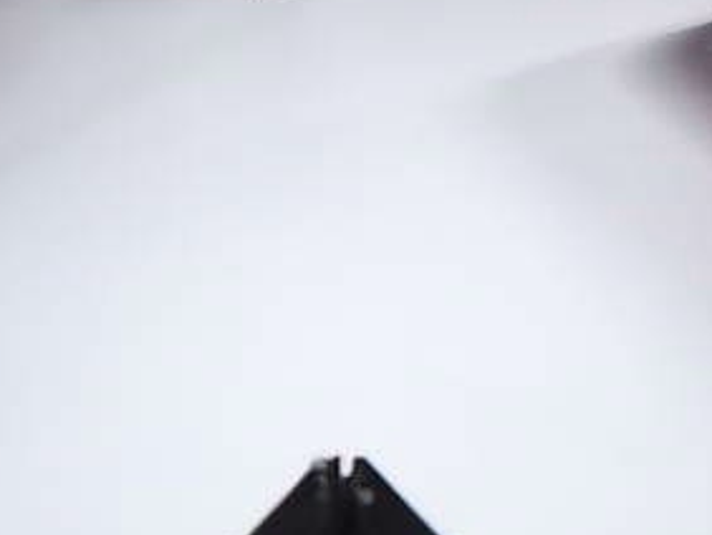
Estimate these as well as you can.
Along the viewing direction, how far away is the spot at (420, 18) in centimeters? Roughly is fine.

51 centimetres.

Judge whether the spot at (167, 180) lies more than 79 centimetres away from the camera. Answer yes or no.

No.

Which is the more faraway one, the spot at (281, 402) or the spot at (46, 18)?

The spot at (46, 18).

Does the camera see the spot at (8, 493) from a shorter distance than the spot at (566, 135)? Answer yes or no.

Yes.

